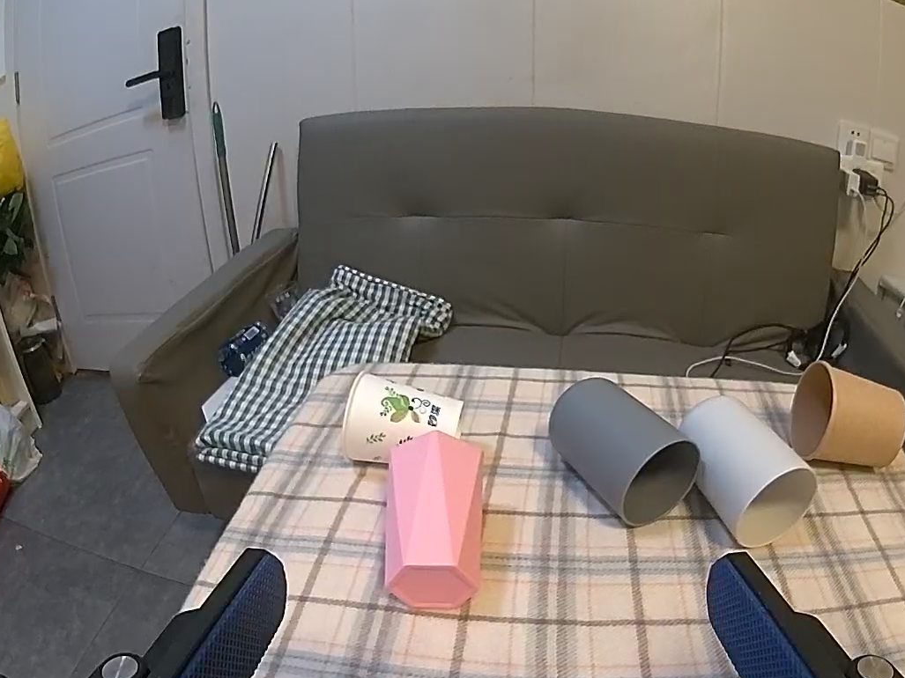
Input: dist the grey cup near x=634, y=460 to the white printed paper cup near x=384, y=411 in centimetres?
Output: 17
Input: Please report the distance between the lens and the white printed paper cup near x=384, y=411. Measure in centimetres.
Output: 37
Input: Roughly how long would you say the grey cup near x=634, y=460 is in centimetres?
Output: 11
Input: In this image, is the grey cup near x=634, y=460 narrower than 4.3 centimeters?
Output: No.
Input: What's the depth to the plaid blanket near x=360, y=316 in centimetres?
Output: 98
